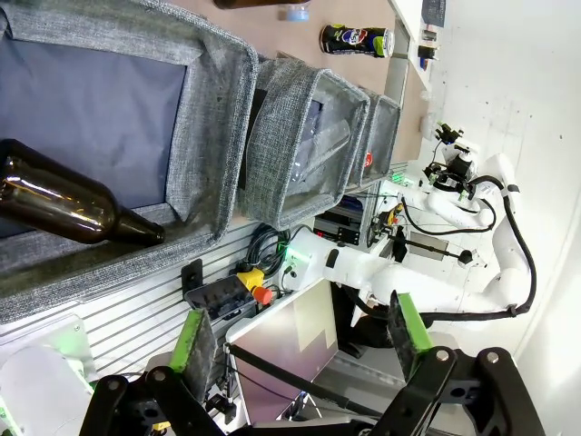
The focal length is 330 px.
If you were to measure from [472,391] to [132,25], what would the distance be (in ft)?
1.118

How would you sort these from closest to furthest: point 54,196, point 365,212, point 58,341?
point 54,196
point 58,341
point 365,212

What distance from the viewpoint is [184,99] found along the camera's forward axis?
12.93 inches

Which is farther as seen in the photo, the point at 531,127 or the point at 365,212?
the point at 531,127

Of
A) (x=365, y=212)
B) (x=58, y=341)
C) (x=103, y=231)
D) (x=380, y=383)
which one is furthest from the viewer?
(x=380, y=383)

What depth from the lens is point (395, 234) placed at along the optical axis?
252.5 cm

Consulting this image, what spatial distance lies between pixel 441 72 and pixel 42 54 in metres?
3.780

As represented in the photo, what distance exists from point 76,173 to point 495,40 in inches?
150.83

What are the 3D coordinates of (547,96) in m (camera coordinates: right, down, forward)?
(2.687, -1.319, 2.491)

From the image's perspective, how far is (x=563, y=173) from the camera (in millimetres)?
2601

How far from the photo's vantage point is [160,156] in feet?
1.090

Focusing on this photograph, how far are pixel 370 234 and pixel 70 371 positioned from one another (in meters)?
1.987

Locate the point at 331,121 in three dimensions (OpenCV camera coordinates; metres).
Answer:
(0.081, -0.201, 0.625)

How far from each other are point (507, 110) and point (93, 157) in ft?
12.306

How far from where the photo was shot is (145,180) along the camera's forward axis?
32.5cm

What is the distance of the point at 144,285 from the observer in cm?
55.0

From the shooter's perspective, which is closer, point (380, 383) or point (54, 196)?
point (54, 196)

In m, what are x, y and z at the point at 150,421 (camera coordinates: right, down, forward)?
(-0.049, 0.069, 0.092)

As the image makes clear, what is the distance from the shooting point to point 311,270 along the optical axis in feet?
3.148

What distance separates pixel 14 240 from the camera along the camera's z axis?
0.206 metres

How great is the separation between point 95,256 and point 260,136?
23.2cm

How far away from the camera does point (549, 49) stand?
225.8 centimetres

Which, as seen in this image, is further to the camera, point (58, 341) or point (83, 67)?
point (58, 341)
